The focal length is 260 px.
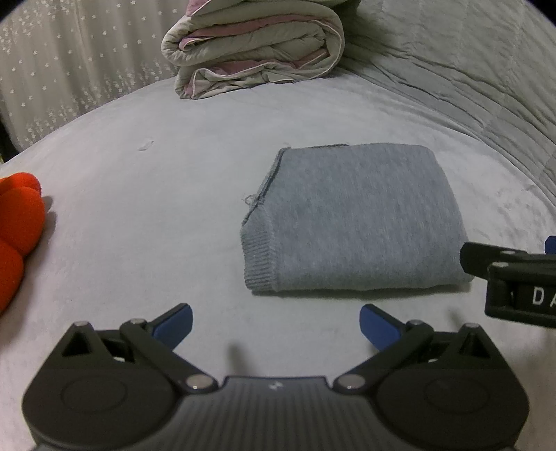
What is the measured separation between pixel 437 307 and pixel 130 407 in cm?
20.4

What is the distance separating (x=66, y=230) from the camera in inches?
10.83

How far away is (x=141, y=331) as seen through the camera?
0.08 m

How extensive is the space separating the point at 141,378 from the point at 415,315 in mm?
182

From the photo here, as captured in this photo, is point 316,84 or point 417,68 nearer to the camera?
point 417,68

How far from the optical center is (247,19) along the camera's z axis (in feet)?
1.53

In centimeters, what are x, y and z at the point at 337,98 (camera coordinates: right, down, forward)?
(12.8, -28.8, 45.9)

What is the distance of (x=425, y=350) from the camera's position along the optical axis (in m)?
0.08

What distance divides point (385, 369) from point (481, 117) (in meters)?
0.52

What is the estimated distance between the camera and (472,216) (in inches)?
8.58

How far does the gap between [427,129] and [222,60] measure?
0.52 m

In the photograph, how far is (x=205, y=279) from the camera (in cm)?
20.9

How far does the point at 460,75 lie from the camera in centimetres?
33.3

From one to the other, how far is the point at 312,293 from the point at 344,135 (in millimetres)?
258

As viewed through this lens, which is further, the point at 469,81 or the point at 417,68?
the point at 417,68

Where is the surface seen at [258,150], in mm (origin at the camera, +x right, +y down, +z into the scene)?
(-22, -122, 341)

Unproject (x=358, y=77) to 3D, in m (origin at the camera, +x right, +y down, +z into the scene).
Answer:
(0.218, -0.423, 0.552)

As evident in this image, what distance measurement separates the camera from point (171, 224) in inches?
10.14

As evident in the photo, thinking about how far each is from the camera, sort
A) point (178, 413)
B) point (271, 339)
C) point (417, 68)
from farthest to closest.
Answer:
1. point (417, 68)
2. point (271, 339)
3. point (178, 413)

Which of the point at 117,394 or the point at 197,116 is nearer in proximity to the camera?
the point at 117,394

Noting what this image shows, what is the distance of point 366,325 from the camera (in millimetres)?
119

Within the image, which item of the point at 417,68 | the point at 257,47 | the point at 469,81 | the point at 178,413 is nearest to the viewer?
the point at 178,413

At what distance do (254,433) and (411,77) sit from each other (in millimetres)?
659
